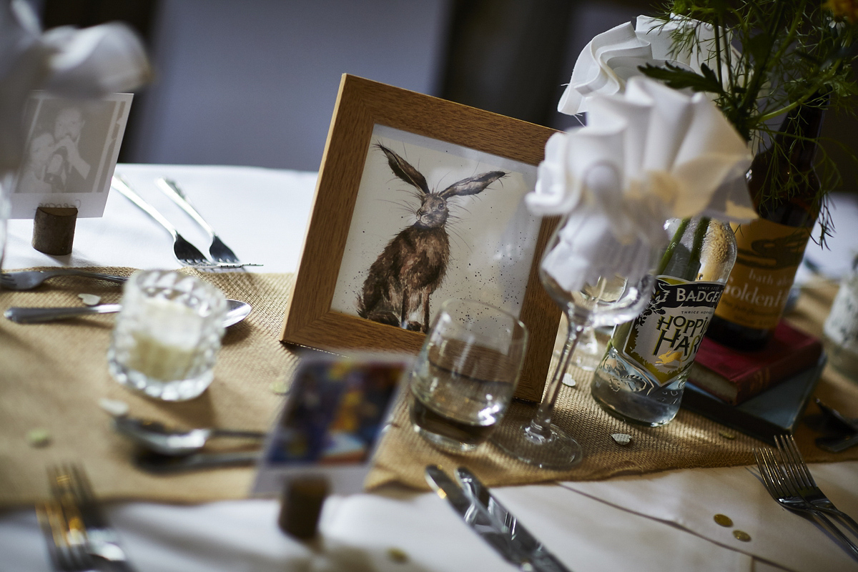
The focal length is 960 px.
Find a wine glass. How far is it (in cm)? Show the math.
Position in the image: (580, 319)
Endpoints: (526, 462), (651, 253)
Span in the image = √((651 - 526)² + (462 - 253)²) = 244 px
Physical span ≈ 18.8 cm
Depth = focal length · physical span / span in the image = 960 · 18.8 / 244 = 74.0 cm
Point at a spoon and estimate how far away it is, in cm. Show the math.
Position in the image: (173, 437)
Endpoints: (116, 430), (262, 437)
Span in the image = √((262 - 116)² + (437 - 430)²) = 146 px
Physical span ≈ 9.3 cm
Depth = focal length · physical span / span in the image = 960 · 9.3 / 146 = 61.2 cm
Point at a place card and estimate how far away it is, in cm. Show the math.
Position in the image: (330, 420)
Endpoints: (269, 494), (387, 355)
Span in the image = √((387 - 269)² + (494 - 355)²) = 182 px
Physical span ≈ 10.9 cm
Depth = focal length · physical span / span in the image = 960 · 10.9 / 182 = 57.5 cm
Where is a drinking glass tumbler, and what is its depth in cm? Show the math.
Position in the image: (466, 374)
Endpoints: (440, 447), (488, 305)
Span in the image = √((488 - 440)² + (447 - 305)²) = 150 px
Physical span ≈ 11.0 cm
Depth = focal length · physical span / span in the image = 960 · 11.0 / 150 = 70.4 cm
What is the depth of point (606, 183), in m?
0.623
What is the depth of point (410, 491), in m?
0.661
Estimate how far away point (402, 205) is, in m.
0.791
